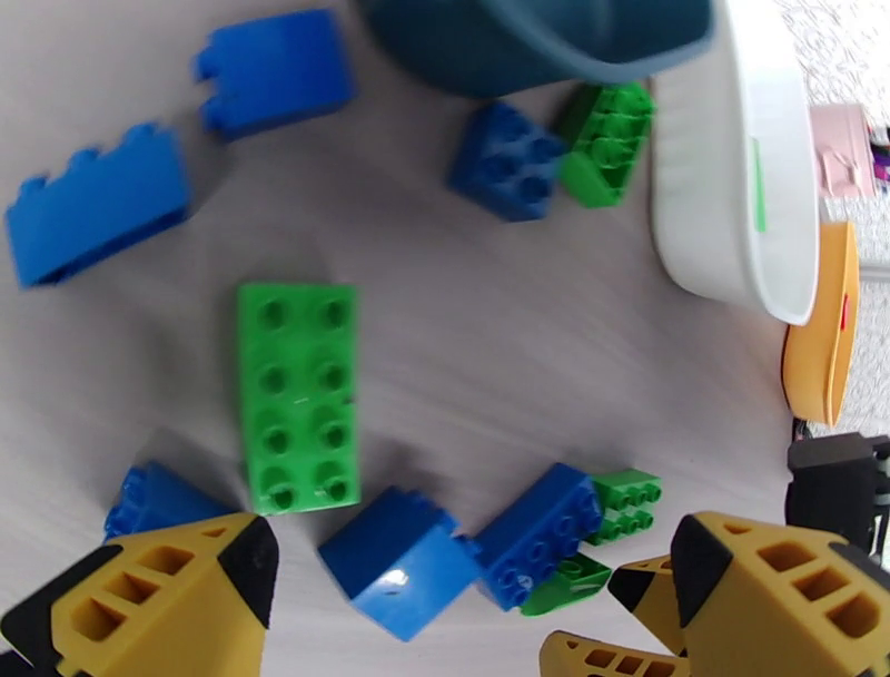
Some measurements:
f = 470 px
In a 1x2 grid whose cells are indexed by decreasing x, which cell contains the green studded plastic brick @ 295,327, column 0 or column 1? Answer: Column 1.
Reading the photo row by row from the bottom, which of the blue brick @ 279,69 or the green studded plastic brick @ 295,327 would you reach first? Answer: The green studded plastic brick.
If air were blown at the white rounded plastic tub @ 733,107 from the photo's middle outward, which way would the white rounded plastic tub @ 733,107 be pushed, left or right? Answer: Right.
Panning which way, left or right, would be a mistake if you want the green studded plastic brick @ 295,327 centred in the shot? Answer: Right.
